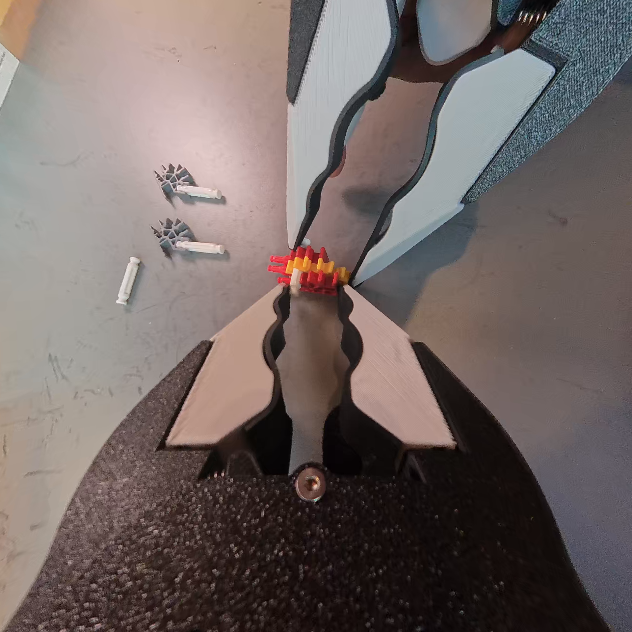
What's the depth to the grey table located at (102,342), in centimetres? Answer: It's 18.1 centimetres away.
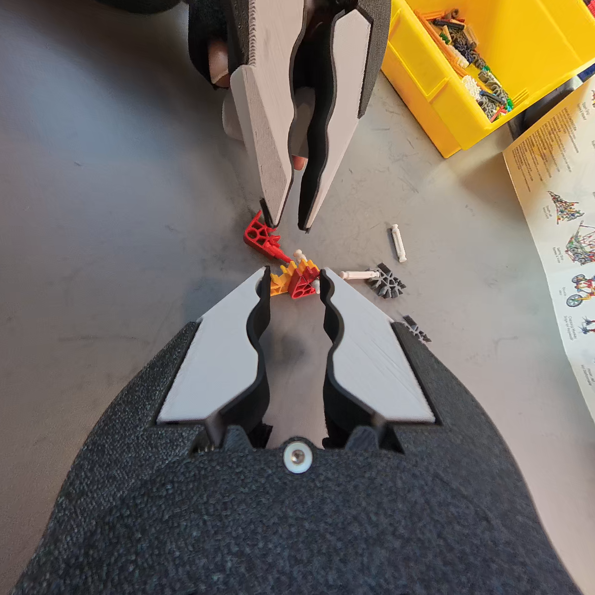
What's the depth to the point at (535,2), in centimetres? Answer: It's 33.8 centimetres away.
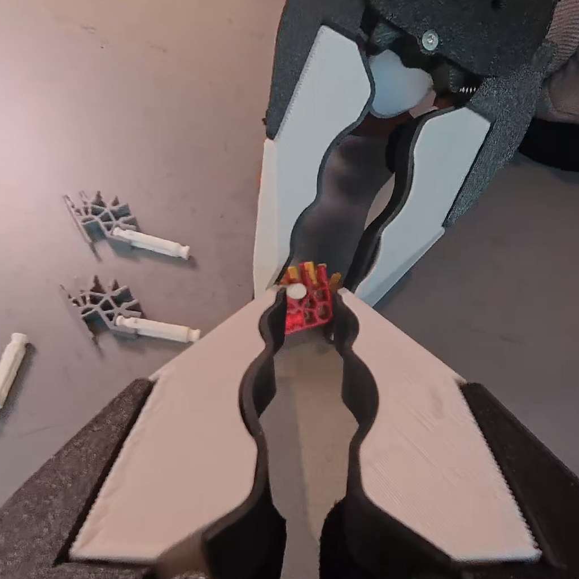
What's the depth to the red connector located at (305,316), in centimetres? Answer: It's 17.6 centimetres away.
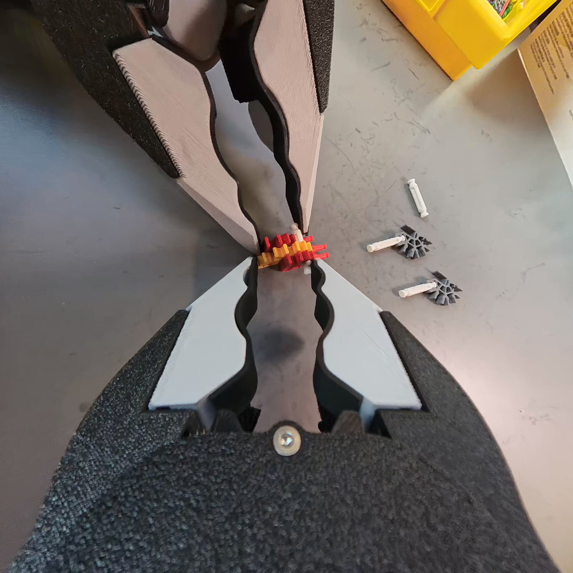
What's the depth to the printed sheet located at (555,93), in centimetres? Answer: It's 27.3 centimetres away.
